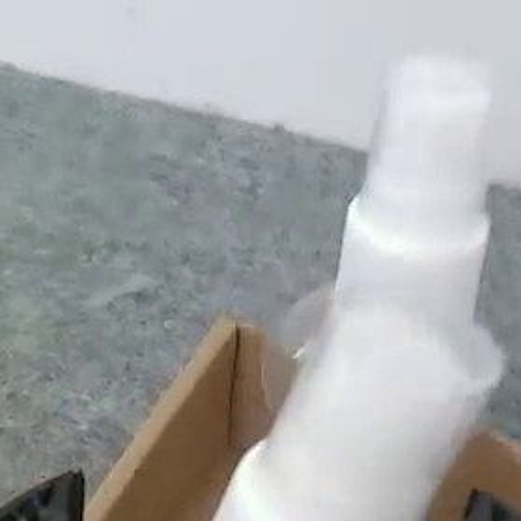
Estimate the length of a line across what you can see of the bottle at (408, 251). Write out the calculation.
Real span ≈ 2.4 cm
Endpoints: (345, 223), (478, 283)
Span in the image = √((478 − 345)² + (283 − 223)²) = 146 px
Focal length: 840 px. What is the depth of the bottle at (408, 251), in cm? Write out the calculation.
Depth = focal length × real span / span in the image = 840 × 2.4 / 146 = 13.8 cm
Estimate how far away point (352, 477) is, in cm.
8.8
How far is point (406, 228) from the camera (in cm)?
13.0
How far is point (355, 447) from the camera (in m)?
0.087
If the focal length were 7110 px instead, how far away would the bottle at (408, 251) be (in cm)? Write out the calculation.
Depth = focal length × real span / span in the image = 7110 × 2.4 / 146 = 116.9 cm
